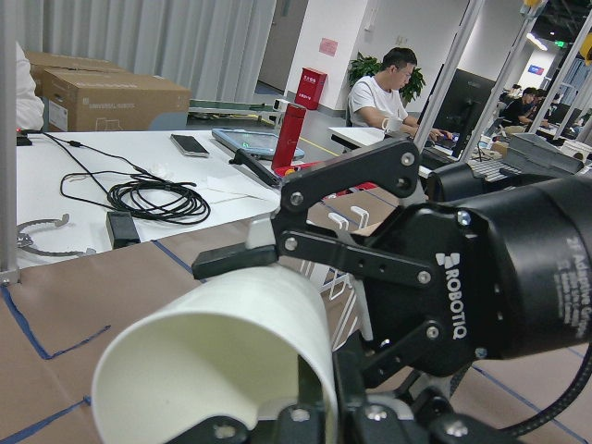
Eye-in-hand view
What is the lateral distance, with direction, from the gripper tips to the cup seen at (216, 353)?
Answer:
left 0.049 meters
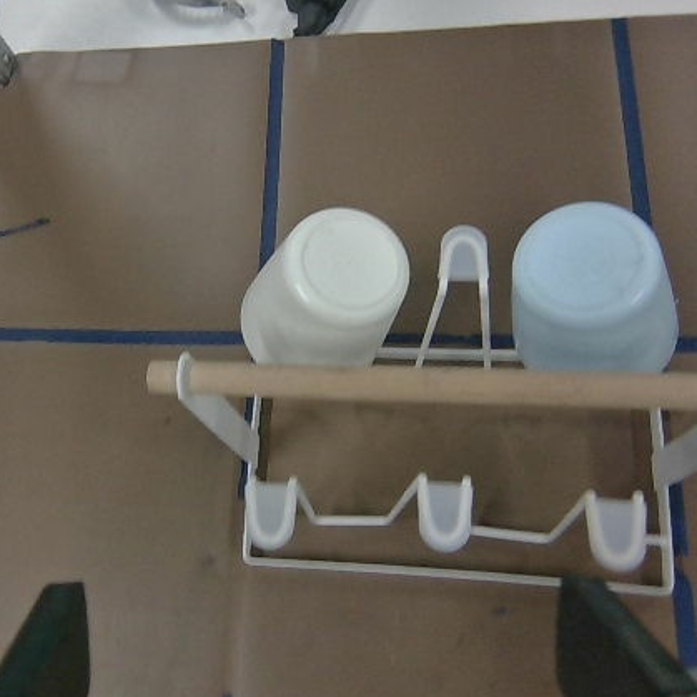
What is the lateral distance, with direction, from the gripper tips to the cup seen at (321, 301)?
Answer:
right 0.013 meters
